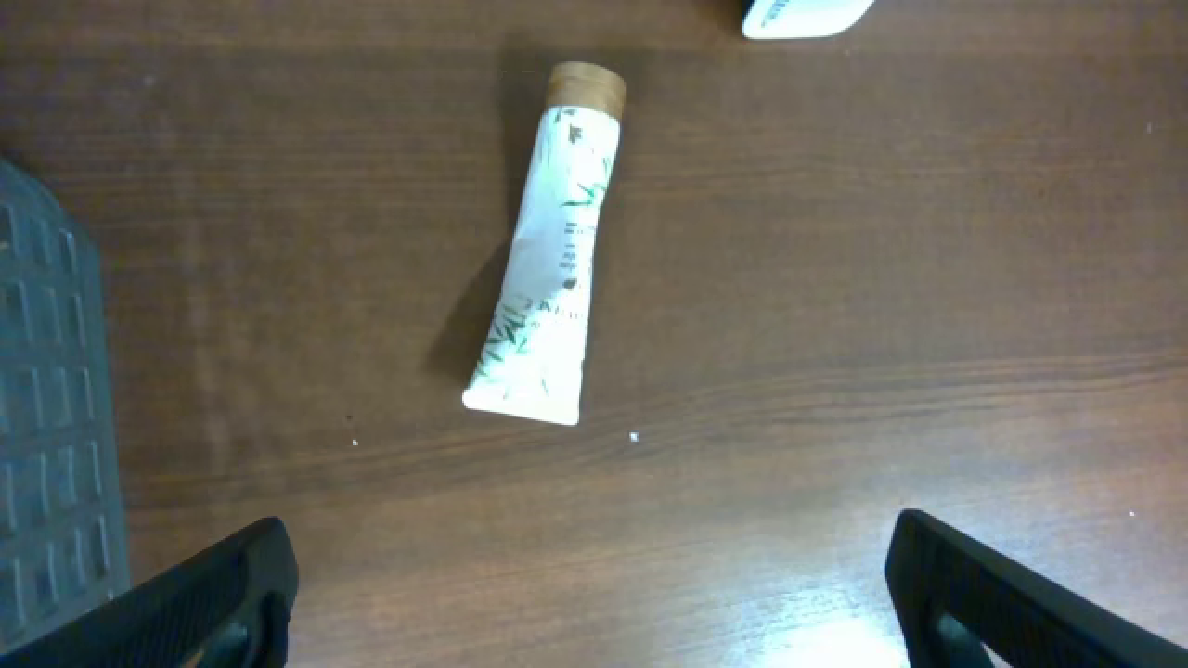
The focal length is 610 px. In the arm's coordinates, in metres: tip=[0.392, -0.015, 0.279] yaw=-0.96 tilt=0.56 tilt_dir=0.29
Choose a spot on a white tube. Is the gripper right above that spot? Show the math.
White tube: at (526, 383)
Where the gripper would land: (503, 421)
Gap right in the image: about 0.011 m
Gap up in the image: about 0.024 m
Image right, in the arm's axes = (cos(yaw), sin(yaw)) = (cos(-0.96), sin(-0.96)) = (0.574, -0.819)
Image up, in the arm's axes = (-sin(yaw), cos(yaw)) = (0.819, 0.574)
Move = gap right * image right + gap up * image up = 0.011 * (0.574, -0.819) + 0.024 * (0.819, 0.574) = (0.026, 0.005) m
Target = tip + move = (0.392, -0.015) + (0.026, 0.005) = (0.418, -0.010) m
Distance to move = sqrt(0.026^2 + 0.005^2) = 0.026 m
Lined up (within 0.02 m)? 0.026 >= 0.02, so no
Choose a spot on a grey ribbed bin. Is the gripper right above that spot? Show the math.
Grey ribbed bin: at (64, 546)
Where the gripper would land: (503, 421)
Gap right in the image: about -0.190 m
Gap up in the image: about -0.046 m
Image right, in the arm's axes = (cos(yaw), sin(yaw)) = (cos(-0.96), sin(-0.96)) = (0.574, -0.819)
Image up, in the arm's axes = (-sin(yaw), cos(yaw)) = (0.819, 0.574)
Move = gap right * image right + gap up * image up = -0.190 * (0.574, -0.819) + (-0.046) * (0.819, 0.574) = (-0.147, 0.129) m
Target = tip + move = (0.392, -0.015) + (-0.147, 0.129) = (0.245, 0.114) m
Distance to move = sqrt((-0.147)^2 + 0.129^2) = 0.196 m
Lined up (within 0.02 m)? 0.196 >= 0.02, so no
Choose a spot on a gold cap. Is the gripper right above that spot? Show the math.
Gold cap: at (587, 86)
Where the gripper would land: (503, 421)
Gap right in the image: about 0.042 m
Gap up in the image: about 0.196 m
Image right, in the arm's axes = (cos(yaw), sin(yaw)) = (cos(-0.96), sin(-0.96)) = (0.574, -0.819)
Image up, in the arm's axes = (-sin(yaw), cos(yaw)) = (0.819, 0.574)
Move = gap right * image right + gap up * image up = 0.042 * (0.574, -0.819) + 0.196 * (0.819, 0.574) = (0.185, 0.078) m
Target = tip + move = (0.392, -0.015) + (0.185, 0.078) = (0.577, 0.063) m
Distance to move = sqrt(0.185^2 + 0.078^2) = 0.201 m
Lined up (within 0.02 m)? 0.201 >= 0.02, so no
